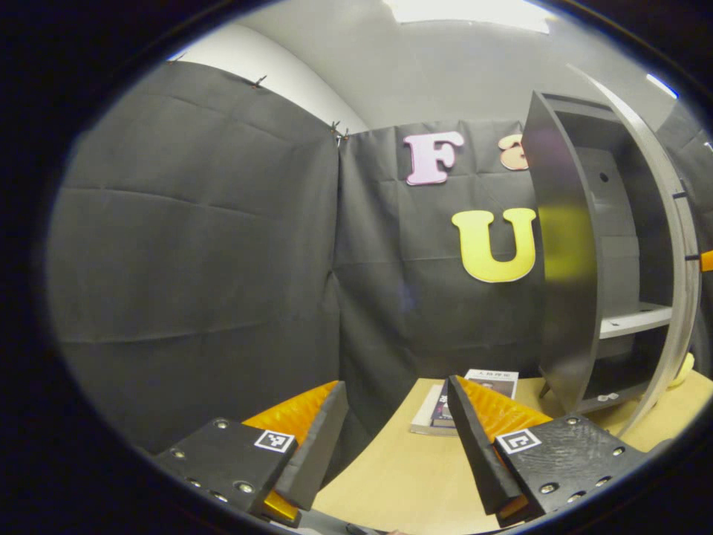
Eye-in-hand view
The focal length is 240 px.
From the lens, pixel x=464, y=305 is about 441 mm away.
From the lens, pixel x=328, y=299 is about 518 mm away.
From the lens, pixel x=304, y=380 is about 425 mm away.
